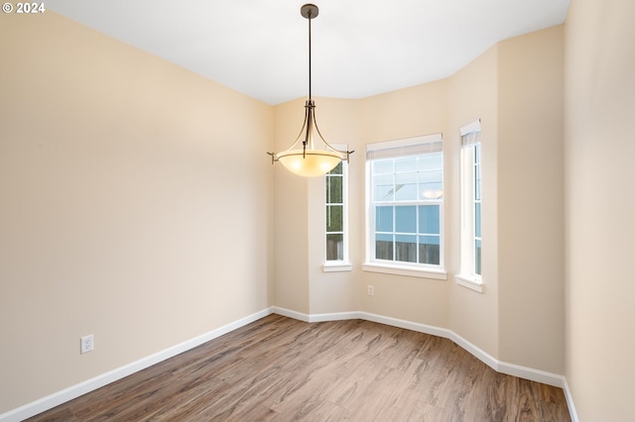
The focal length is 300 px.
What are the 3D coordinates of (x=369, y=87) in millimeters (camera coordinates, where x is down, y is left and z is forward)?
(-1457, -614, 3518)

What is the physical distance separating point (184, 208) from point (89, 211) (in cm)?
81

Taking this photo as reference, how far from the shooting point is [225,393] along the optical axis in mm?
2307

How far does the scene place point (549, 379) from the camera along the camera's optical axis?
2393 mm

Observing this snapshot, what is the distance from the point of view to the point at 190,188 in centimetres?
309

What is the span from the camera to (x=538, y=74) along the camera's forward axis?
2424mm

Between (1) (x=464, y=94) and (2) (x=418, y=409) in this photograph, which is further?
(1) (x=464, y=94)

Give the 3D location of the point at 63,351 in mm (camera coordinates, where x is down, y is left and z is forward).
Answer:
(1029, 1865, 2186)

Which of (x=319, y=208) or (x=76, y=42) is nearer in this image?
(x=76, y=42)

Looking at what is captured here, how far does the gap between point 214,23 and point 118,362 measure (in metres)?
2.87

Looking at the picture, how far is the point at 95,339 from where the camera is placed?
236 centimetres

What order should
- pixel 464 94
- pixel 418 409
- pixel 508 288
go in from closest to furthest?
pixel 418 409, pixel 508 288, pixel 464 94

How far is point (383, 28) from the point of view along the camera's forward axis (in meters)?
2.41

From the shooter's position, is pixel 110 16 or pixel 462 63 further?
pixel 462 63

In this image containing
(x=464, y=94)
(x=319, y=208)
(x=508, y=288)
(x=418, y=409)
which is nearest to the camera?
(x=418, y=409)

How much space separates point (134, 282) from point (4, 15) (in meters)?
2.06

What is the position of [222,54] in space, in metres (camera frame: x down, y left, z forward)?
(-1.47, 0.89, 2.80)

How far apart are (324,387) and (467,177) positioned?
7.94 ft

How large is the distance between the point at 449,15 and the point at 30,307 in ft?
12.0

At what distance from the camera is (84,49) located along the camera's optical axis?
232 centimetres

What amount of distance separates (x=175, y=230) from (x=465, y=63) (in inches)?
131

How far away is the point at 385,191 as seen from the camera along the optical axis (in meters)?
3.78

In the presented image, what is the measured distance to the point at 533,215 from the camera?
2.44 meters
